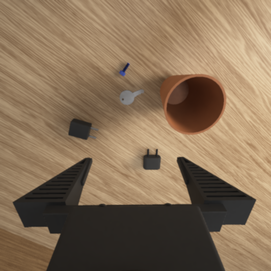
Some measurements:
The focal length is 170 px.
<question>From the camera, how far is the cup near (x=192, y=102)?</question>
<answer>The depth is 302 millimetres.</answer>
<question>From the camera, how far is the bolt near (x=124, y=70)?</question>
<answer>The depth is 303 millimetres.</answer>
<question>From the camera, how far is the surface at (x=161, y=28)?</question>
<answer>The depth is 284 millimetres.</answer>
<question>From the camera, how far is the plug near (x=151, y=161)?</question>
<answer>The depth is 371 millimetres.</answer>
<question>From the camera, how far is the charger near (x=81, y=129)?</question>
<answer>The depth is 331 millimetres.</answer>
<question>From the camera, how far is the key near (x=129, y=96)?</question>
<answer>The depth is 326 millimetres.</answer>
